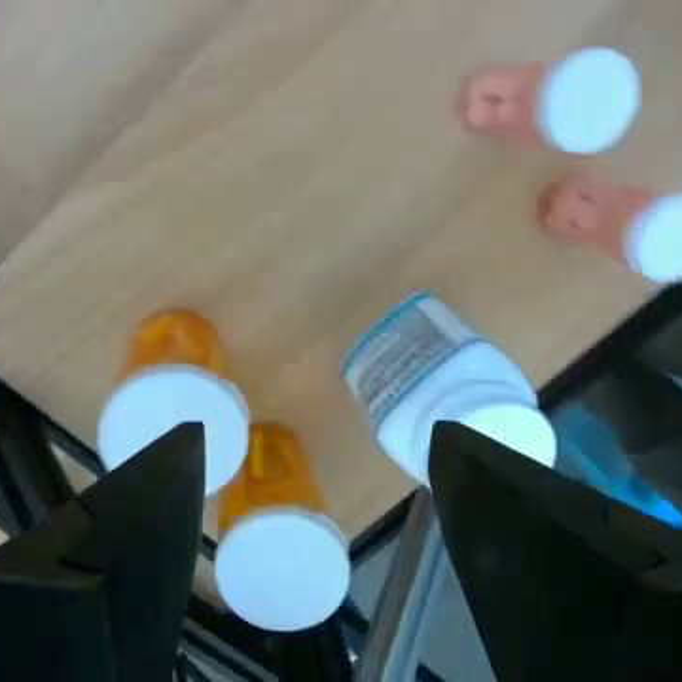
If every pixel's x is replaced by the image width minus x, which side of the small bottle at pixel [427, 372] does the round white cap at pixel [592, 84] land on, right or left?
=> left
Turn the image a quarter turn anticlockwise: which of the small bottle at pixel [427, 372] or the round white cap at pixel [592, 84] is then nearer the left-hand edge?
=> the round white cap
If the small bottle at pixel [427, 372] slid a bit leftward in the camera's view, would the room between it and the gripper become smaller or larger?
=> smaller
